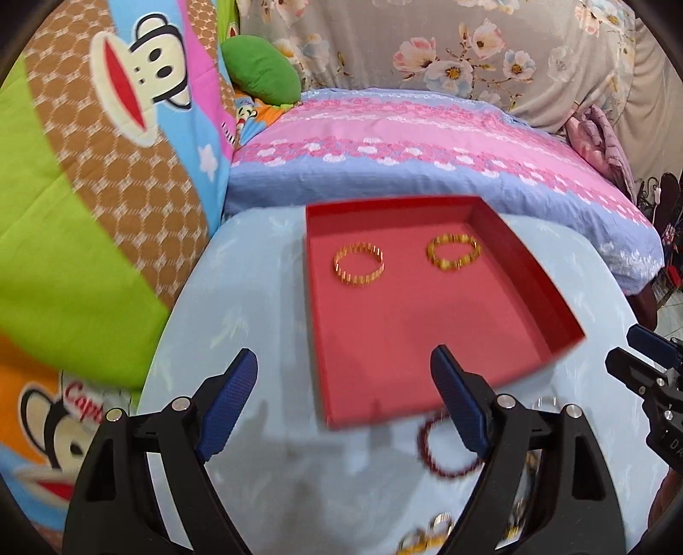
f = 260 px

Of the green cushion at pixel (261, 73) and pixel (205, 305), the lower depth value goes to pixel (205, 305).
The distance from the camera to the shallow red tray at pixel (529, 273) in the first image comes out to 24.0cm.
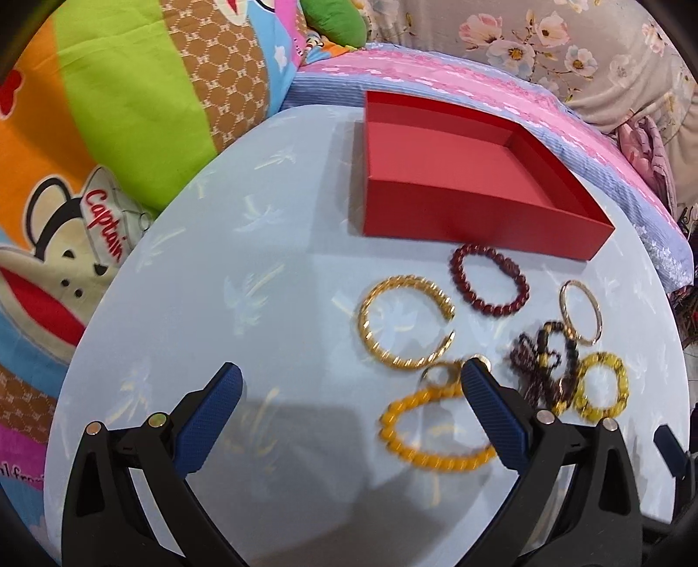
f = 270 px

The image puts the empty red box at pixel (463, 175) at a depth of 25.6cm.
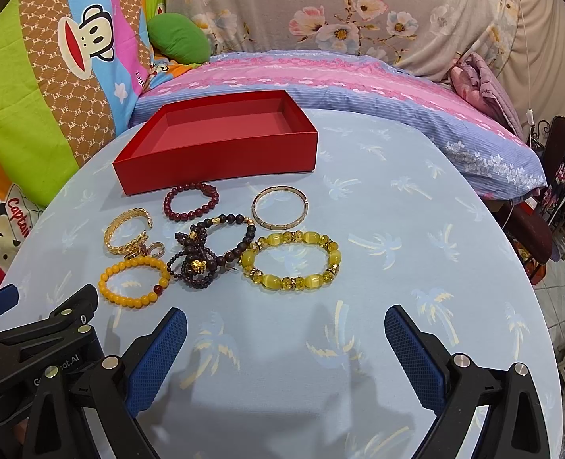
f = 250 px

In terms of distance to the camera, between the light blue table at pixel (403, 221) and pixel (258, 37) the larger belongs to pixel (258, 37).
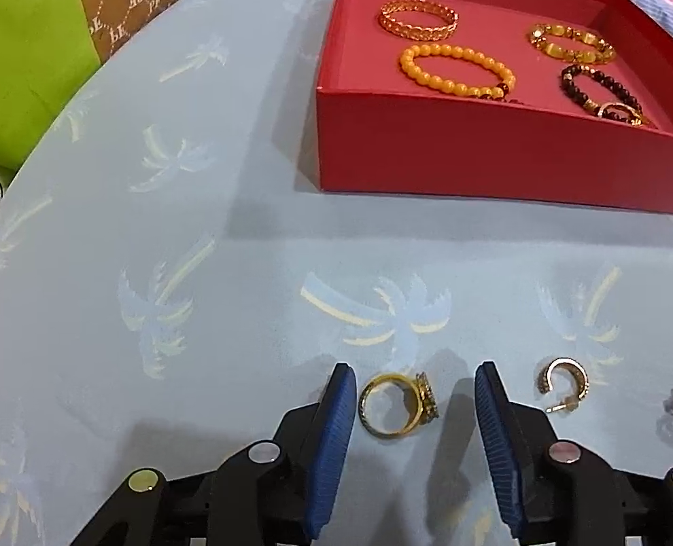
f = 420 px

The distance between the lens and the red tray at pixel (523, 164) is 14.5cm.
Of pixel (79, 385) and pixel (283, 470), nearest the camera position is pixel (283, 470).
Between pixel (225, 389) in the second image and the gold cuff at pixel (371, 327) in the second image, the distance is 8.7cm.
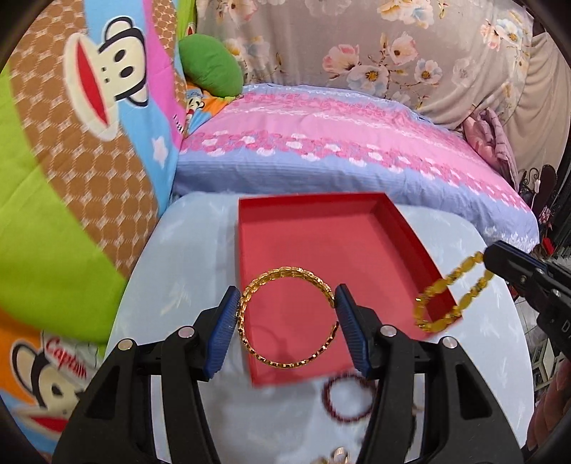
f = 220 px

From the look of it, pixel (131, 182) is 25.6cm from the camera.
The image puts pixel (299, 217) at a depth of 34.6cm.
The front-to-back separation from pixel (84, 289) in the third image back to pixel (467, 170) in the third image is 37.1cm.
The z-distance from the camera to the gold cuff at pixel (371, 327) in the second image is 15.2cm.
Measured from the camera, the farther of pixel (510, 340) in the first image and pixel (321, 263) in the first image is pixel (321, 263) in the first image.
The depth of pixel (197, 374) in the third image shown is 13.2cm.
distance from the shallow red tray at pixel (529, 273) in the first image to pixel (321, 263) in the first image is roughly 24.2cm
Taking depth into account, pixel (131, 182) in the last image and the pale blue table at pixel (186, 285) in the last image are 17.0cm apart.
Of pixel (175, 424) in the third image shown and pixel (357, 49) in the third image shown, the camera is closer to pixel (175, 424) in the third image shown.
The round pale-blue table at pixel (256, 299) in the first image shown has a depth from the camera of 26.9cm.
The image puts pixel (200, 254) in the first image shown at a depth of 32.5cm.
